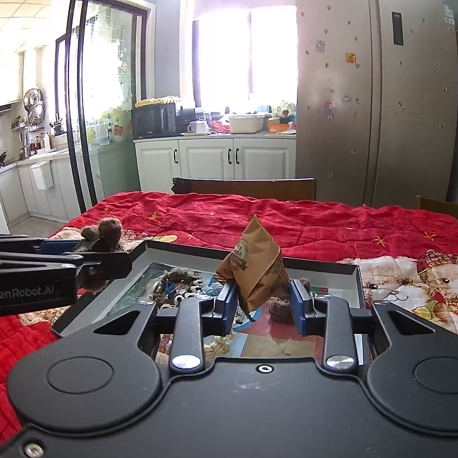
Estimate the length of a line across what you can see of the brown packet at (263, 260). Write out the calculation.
True size ~ 2.8 cm
Opposite edges: (235, 281), (280, 248)
Size in pixels = sqrt((280 - 235)**2 + (281 - 248)**2) = 56 px
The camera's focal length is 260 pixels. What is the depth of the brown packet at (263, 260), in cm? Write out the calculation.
Distance from the camera = focal length * true size / size in pixels = 260 * 2.8 / 56 = 13.0 cm
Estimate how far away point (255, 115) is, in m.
1.78
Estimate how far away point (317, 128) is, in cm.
128.9
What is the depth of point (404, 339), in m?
0.06
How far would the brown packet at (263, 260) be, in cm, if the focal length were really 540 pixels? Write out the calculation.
Distance from the camera = focal length * true size / size in pixels = 540 * 2.8 / 56 = 27.0 cm
